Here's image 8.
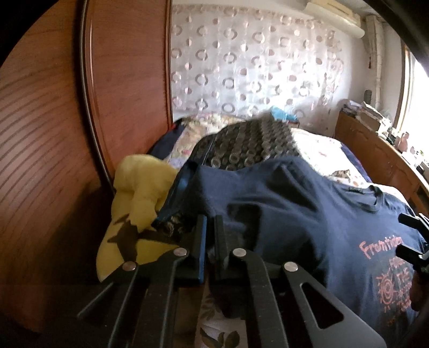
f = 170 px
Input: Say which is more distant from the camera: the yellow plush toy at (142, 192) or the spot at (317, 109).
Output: the spot at (317, 109)
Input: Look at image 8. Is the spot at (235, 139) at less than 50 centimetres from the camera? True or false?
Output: true
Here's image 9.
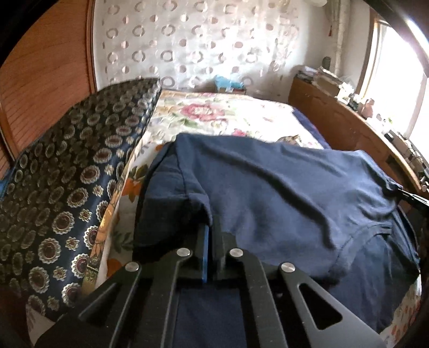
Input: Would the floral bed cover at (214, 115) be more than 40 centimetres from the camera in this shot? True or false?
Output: true
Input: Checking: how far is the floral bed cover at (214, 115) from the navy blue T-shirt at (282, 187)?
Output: 78.1 centimetres
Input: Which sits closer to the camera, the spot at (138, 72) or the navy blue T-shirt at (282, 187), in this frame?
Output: the navy blue T-shirt at (282, 187)
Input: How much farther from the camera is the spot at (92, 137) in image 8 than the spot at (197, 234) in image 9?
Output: 33.0 centimetres
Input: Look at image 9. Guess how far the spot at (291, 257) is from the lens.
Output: 12.7 centimetres
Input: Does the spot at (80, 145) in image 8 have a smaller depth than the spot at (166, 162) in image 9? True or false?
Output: false
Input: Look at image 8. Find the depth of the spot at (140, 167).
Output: 37.4 centimetres
